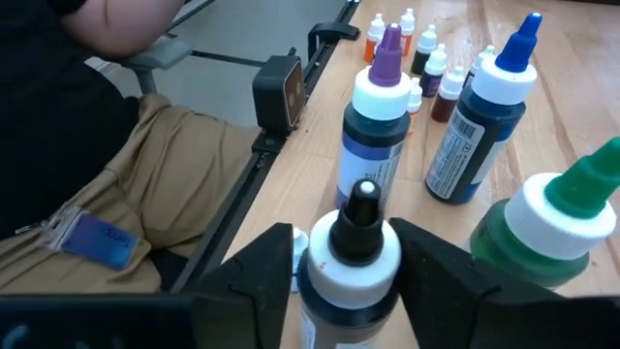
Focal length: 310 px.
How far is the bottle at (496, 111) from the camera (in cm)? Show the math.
Physical size ≈ 3.4 cm
Edge pixels: (463, 91), (517, 124)
Apparent size = √((517 - 463)² + (124 - 91)²) = 63 px
Distance from the camera = focal length × physical size / apparent size = 310 × 3.4 / 63 = 16.7 cm
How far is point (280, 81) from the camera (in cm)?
22.9
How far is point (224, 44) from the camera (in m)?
2.103
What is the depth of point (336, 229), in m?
0.088
